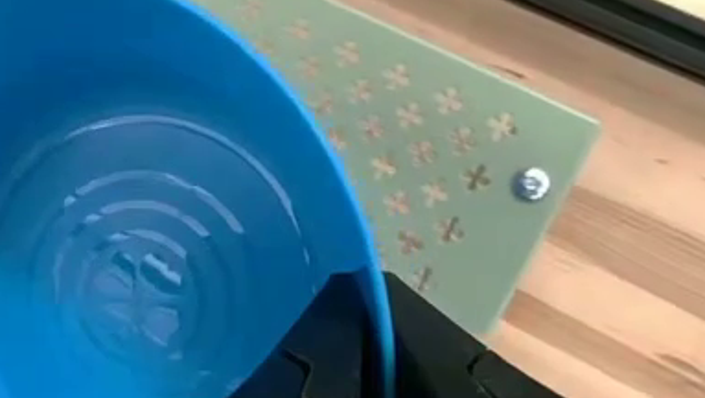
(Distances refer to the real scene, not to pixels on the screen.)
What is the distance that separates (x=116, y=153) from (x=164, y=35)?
4.0 cm

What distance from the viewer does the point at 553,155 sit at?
0.163 metres

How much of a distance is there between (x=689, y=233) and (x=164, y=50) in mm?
264

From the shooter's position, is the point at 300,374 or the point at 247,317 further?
the point at 247,317

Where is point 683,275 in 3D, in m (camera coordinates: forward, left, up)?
(0.288, -0.154, -0.036)

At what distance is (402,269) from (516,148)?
0.045 metres

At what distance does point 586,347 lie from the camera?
0.293 metres

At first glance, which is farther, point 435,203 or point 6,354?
point 435,203

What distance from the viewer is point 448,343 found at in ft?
0.251

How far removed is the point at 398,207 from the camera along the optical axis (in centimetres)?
16.7

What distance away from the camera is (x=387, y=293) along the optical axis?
0.093 metres

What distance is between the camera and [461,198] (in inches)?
6.52

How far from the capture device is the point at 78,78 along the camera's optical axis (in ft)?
0.407

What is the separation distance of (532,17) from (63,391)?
25.7 centimetres

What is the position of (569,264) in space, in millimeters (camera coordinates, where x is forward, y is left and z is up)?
(294, -104, -31)

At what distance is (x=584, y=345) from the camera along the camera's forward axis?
294 mm

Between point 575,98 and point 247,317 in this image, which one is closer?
point 247,317
